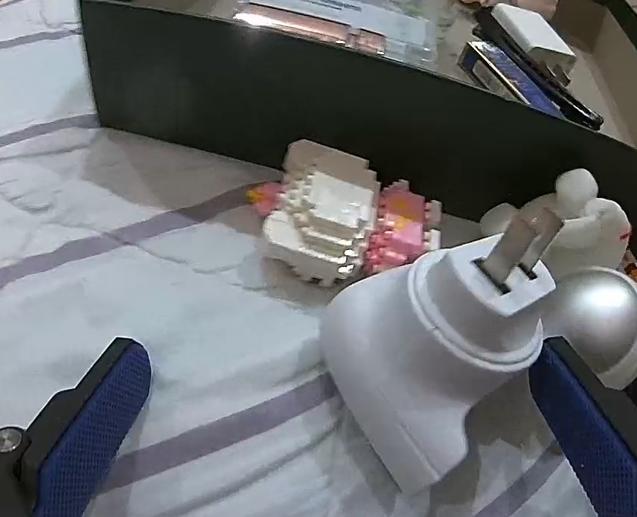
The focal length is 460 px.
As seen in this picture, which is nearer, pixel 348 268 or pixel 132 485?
pixel 132 485

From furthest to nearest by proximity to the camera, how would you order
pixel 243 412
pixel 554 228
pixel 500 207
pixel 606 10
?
pixel 606 10 > pixel 500 207 > pixel 243 412 > pixel 554 228

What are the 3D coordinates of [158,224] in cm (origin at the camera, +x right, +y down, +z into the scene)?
(-5.1, -1.0, 14.1)

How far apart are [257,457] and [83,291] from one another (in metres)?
0.07

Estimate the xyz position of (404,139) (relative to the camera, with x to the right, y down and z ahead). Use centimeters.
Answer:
(2.8, -3.8, 14.3)

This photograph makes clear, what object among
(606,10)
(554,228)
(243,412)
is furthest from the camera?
(606,10)

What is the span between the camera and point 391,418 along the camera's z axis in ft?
0.33

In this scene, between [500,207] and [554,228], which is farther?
[500,207]

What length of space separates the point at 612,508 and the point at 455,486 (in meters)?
0.06

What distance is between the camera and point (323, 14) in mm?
167

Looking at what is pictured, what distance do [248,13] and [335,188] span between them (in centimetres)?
6.9

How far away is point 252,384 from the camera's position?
121 mm

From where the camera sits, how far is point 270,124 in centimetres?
14.7

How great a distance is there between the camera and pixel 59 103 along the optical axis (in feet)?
0.52

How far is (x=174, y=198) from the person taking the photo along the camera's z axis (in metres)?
0.15

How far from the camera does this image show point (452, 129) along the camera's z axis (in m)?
0.14

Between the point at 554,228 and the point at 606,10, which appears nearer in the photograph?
the point at 554,228

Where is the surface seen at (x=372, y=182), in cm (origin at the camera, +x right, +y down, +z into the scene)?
(1.7, -2.3, 13.9)

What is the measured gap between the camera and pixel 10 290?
0.383ft

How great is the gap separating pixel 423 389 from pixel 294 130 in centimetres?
9.2

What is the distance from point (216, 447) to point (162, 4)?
0.17 meters

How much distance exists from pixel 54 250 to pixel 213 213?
0.05 m

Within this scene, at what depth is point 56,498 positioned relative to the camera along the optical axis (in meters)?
0.07
